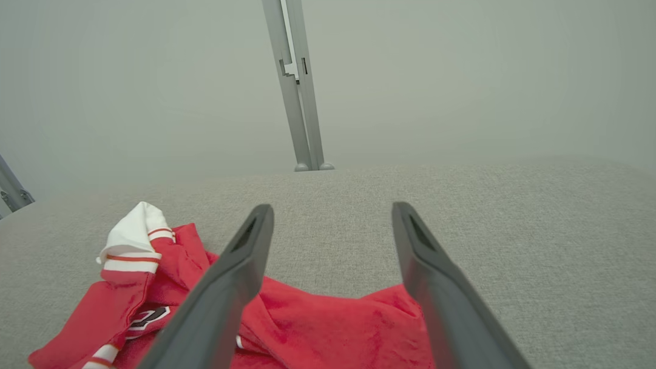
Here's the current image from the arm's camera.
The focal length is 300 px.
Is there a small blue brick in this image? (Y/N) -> N.
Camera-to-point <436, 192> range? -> 15.1 inches.
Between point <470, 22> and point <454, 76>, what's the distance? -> 4.1 inches.
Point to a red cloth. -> <327, 334>
